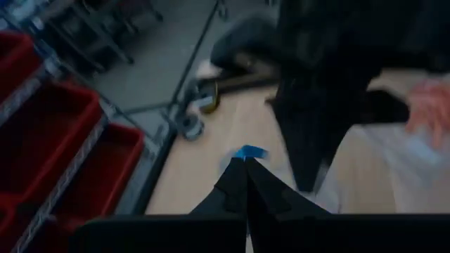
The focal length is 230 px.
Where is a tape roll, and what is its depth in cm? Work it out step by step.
Position in the image: (191, 126)
Edge pixels: (182, 135), (198, 118)
Size in pixels = √((198 − 182)² + (135 − 118)²) = 23 px
True size ≈ 5.9 cm
Distance from the camera = focal length × true size ÷ size in pixels = 230 × 5.9 ÷ 23 = 59.0 cm
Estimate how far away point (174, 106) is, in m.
2.01
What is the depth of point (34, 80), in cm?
90.6
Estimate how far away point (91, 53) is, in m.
3.17
